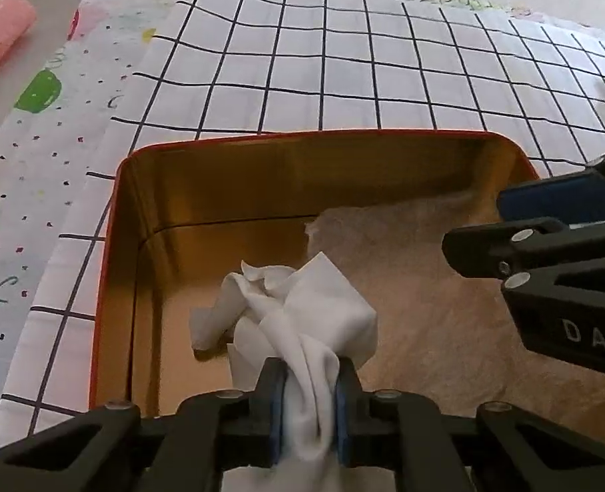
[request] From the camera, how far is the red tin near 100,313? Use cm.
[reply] about 15.0 cm
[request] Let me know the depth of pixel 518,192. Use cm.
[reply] about 16.6 cm
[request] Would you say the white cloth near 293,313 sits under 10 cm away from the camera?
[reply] no
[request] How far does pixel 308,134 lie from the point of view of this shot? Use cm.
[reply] about 21.0 cm
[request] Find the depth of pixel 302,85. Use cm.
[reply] about 34.2 cm
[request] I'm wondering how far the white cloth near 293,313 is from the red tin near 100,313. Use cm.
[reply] about 6.2 cm
